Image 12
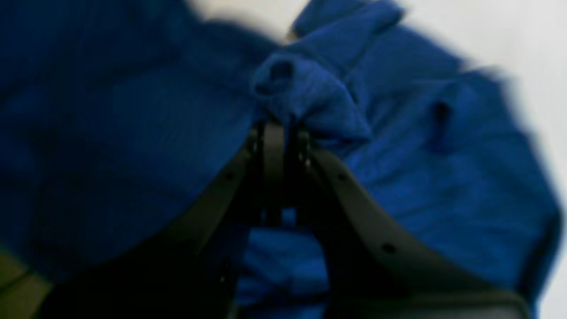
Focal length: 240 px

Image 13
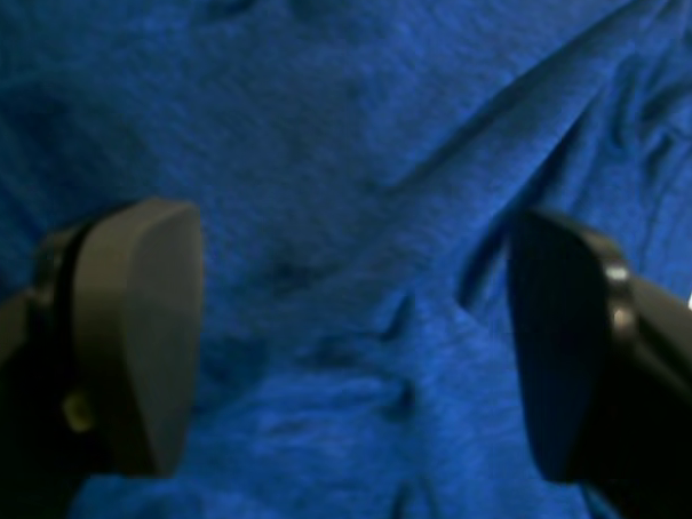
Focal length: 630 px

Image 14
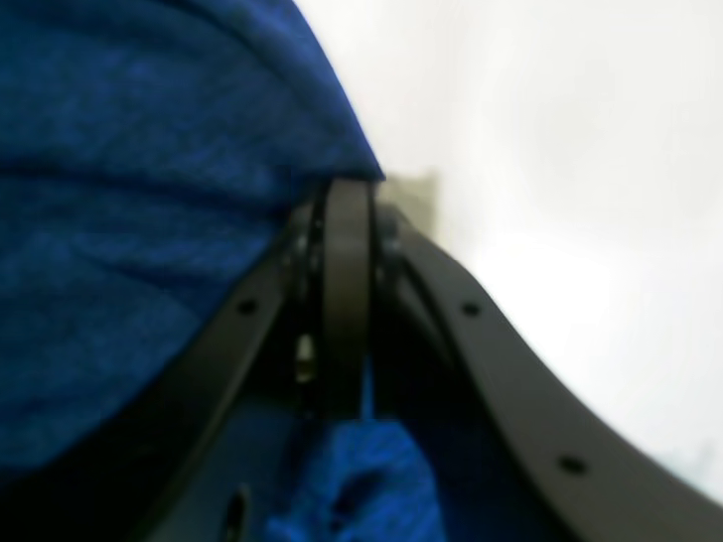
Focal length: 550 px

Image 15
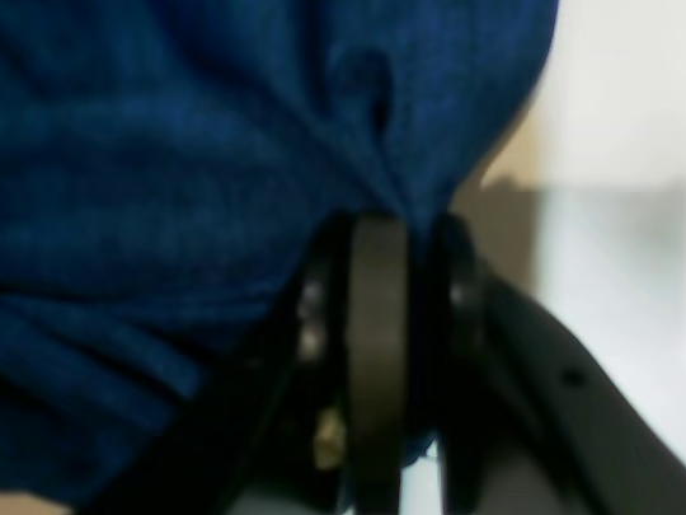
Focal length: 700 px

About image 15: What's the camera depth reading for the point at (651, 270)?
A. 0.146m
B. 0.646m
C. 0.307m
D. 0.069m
A.
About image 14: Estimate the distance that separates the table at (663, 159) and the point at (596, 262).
0.026m
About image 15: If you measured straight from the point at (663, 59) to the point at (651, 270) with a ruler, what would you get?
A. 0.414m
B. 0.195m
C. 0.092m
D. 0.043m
D.
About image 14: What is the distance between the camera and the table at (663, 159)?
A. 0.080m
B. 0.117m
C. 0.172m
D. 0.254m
B.
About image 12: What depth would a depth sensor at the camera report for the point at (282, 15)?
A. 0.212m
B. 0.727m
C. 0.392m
A.
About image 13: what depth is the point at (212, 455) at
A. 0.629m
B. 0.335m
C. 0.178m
C.
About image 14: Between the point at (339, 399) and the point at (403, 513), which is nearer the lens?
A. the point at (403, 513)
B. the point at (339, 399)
B.
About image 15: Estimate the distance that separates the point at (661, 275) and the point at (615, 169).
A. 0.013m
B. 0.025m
B.
